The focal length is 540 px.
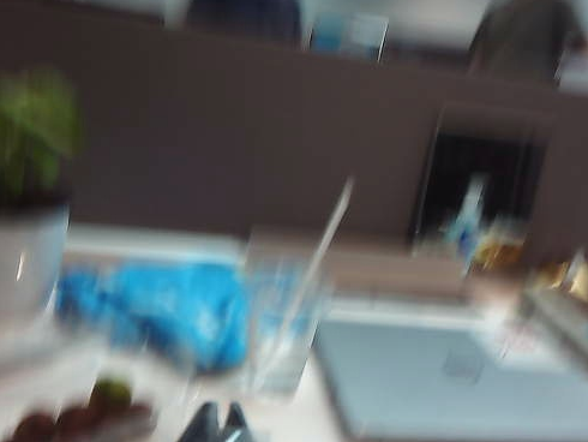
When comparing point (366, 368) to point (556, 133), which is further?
point (556, 133)

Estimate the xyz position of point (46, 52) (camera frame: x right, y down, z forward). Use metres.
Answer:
(-0.352, -0.240, 0.760)

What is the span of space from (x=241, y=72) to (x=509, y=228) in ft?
1.736

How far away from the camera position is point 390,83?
848 mm

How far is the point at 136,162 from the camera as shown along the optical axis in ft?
2.726

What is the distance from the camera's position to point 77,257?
0.820 meters

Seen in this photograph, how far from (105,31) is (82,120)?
0.439 ft

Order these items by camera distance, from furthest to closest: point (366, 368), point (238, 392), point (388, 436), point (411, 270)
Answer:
point (411, 270) > point (366, 368) > point (238, 392) > point (388, 436)

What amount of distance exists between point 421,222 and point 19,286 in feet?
2.027

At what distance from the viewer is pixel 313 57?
0.818m

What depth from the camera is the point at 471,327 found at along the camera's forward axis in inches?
29.77

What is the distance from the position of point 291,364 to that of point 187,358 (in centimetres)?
10.8

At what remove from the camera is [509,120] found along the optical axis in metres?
0.898

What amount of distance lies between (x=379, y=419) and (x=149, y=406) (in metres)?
0.212

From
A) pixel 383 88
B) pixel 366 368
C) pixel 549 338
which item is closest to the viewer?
pixel 366 368

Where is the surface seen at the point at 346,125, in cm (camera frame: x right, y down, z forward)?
(8.2, -15.1, 85.7)

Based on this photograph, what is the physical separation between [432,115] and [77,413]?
2.195 feet

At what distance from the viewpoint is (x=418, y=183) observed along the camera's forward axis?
905 millimetres

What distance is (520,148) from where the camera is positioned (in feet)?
3.007

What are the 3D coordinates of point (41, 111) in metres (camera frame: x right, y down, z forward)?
(-0.274, -0.119, 0.581)

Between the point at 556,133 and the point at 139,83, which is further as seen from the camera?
the point at 556,133

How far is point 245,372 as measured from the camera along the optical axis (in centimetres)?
56.8

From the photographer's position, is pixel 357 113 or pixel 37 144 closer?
pixel 37 144
